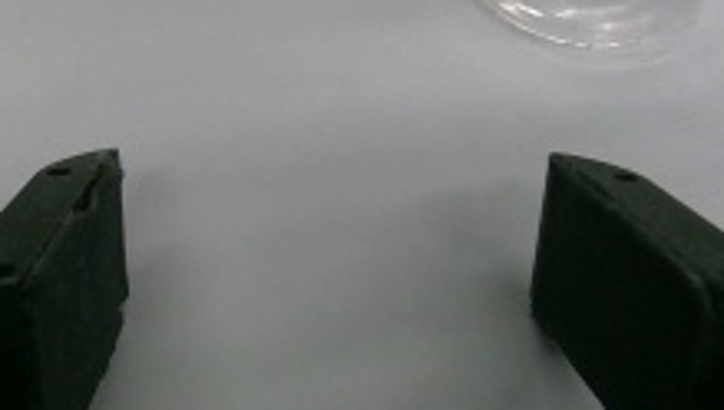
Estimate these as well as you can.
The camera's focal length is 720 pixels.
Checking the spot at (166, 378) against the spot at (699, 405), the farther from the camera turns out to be the spot at (166, 378).
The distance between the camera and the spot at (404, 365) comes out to 15.6 cm.
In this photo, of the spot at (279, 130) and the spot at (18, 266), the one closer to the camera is the spot at (18, 266).
